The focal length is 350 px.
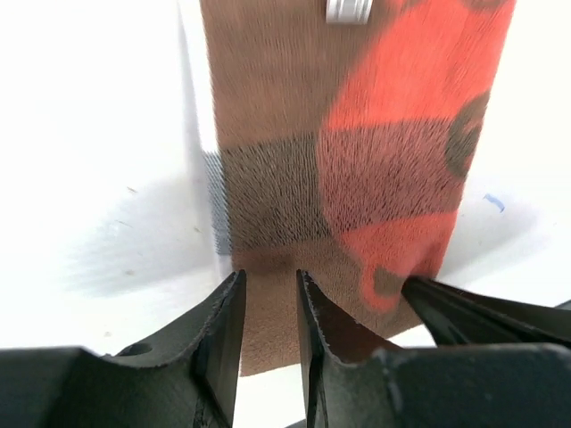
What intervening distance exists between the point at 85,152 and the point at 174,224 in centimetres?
4.5

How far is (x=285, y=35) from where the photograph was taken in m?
0.127

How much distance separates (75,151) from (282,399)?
0.641ft

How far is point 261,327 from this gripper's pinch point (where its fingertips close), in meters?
0.046

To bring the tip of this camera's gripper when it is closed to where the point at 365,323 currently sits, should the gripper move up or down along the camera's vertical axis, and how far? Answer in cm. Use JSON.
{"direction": "down", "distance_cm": 3.7}

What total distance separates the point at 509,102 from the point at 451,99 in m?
0.058

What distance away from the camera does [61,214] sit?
5.38 inches

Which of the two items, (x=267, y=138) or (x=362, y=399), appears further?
(x=267, y=138)

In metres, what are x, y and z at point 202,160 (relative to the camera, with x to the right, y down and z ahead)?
(-0.037, -0.024, 0.147)

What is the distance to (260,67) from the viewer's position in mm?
129

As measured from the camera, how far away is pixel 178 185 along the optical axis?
148mm

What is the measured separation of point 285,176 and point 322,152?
0.019 metres

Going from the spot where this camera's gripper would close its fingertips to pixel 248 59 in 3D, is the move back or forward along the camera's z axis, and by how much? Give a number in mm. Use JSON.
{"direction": "back", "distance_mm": 21}

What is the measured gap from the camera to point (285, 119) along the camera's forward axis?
0.140 meters

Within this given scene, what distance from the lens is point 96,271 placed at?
0.151 metres

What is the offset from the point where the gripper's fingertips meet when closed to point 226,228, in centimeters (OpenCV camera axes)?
(-2.0, -1.9, 0.4)

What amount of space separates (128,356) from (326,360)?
0.124 feet

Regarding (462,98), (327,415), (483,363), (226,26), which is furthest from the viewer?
(462,98)

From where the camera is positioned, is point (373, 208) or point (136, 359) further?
point (373, 208)

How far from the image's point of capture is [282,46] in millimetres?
128

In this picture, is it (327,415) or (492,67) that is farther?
(492,67)

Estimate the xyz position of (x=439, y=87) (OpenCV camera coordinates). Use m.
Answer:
(0.067, -0.058, 0.155)

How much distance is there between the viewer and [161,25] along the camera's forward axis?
4.80 inches

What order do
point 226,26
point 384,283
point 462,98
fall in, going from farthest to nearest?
point 384,283, point 462,98, point 226,26

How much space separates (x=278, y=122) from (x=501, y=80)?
0.129 metres

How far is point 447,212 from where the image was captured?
0.188m

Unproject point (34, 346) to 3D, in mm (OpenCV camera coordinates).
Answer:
(-119, 60, 160)
